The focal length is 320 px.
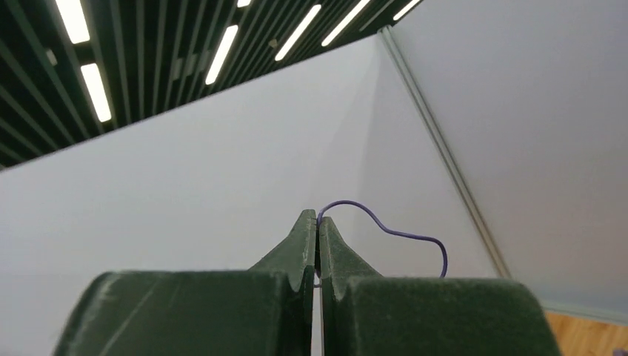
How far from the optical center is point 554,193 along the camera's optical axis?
81.8cm

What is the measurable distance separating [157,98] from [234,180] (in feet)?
10.255

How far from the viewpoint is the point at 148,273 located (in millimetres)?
35

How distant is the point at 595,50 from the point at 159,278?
0.875 metres

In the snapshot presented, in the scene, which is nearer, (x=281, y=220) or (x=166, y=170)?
(x=166, y=170)

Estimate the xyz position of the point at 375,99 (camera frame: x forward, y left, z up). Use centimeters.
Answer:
(90.9, -16.0, 23.1)

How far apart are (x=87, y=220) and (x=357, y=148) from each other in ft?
1.992

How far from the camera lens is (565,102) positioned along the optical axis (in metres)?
0.713

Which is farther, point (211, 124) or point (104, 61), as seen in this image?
point (104, 61)

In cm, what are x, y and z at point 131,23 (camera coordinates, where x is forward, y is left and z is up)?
(215.8, 128.5, 107.7)

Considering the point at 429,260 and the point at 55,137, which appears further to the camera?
the point at 55,137

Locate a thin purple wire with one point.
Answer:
(386,231)

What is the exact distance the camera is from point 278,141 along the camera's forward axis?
2.441 feet

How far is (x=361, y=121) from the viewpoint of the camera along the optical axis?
2.854 feet

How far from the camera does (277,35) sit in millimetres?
3469

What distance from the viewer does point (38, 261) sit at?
0.516 metres

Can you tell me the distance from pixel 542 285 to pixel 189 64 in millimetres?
3151

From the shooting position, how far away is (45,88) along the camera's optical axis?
229.4 cm
